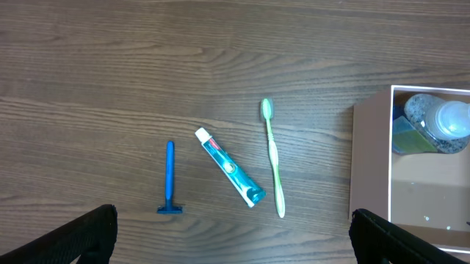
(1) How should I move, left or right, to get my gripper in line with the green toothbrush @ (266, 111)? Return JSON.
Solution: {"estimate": "right"}
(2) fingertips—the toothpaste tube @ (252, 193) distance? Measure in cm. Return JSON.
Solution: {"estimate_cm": 28.2}
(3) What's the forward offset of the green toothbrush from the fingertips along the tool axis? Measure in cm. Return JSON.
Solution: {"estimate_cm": 28.0}
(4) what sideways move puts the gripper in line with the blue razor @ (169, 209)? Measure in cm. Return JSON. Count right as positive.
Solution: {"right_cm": -10.3}
